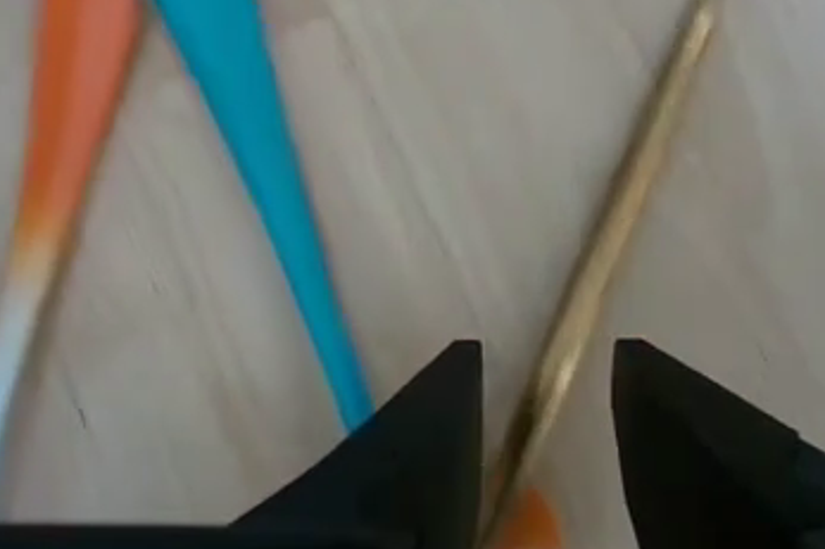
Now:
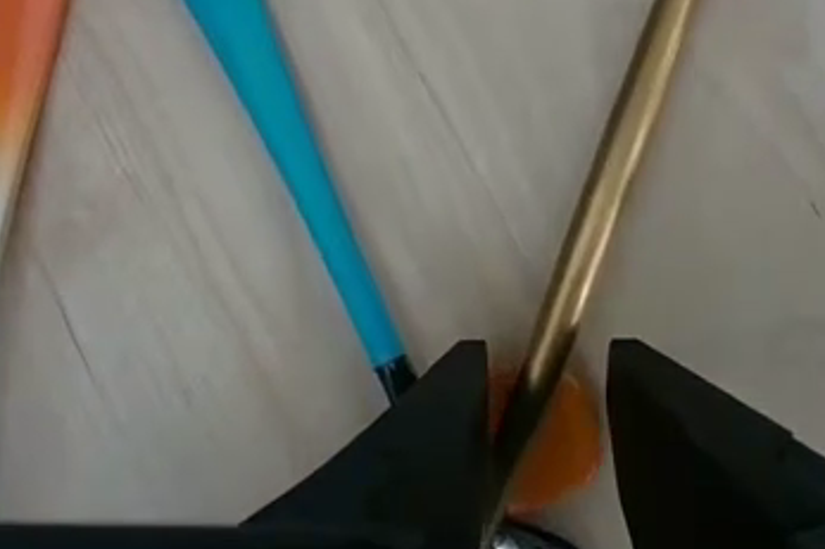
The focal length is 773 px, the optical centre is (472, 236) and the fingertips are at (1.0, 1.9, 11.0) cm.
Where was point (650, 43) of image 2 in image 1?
[625, 176]
